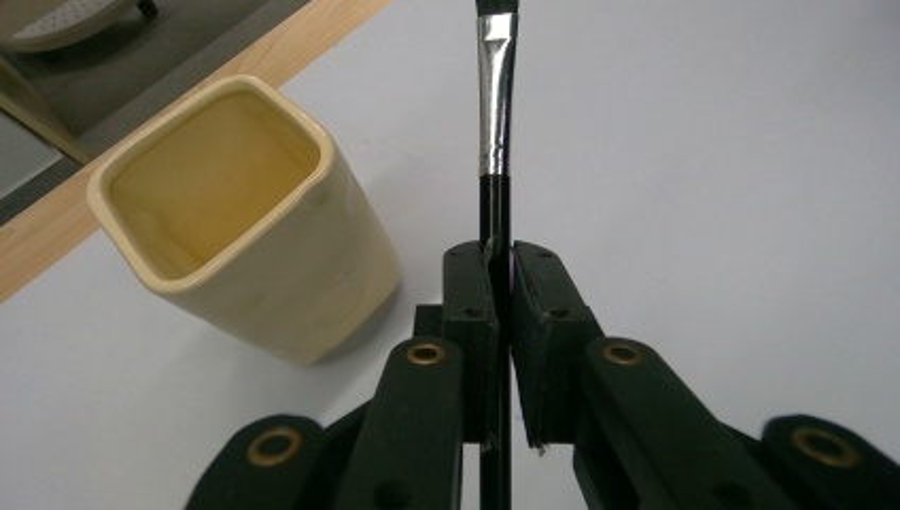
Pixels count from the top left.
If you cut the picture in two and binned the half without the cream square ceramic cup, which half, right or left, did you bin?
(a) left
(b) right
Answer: (b) right
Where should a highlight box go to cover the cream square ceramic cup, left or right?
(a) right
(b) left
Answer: (b) left
